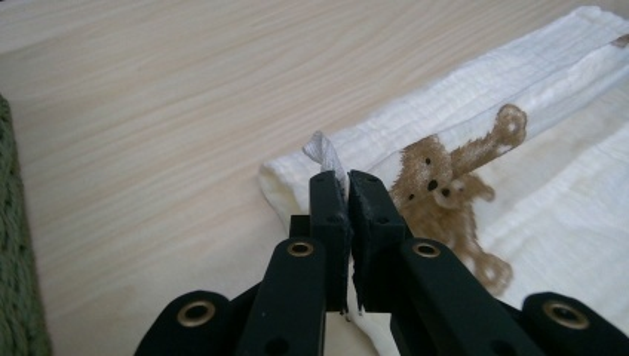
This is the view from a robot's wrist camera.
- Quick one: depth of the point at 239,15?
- 28.8 cm.
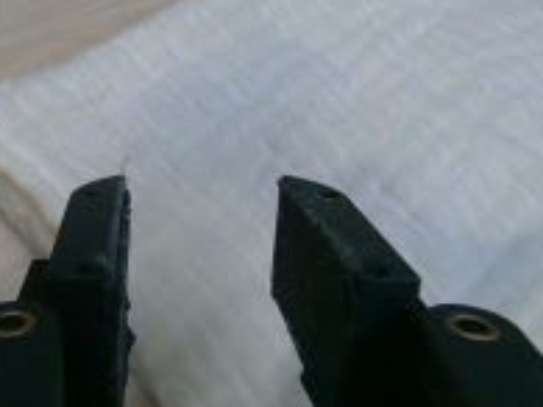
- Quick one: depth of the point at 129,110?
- 17.6 cm.
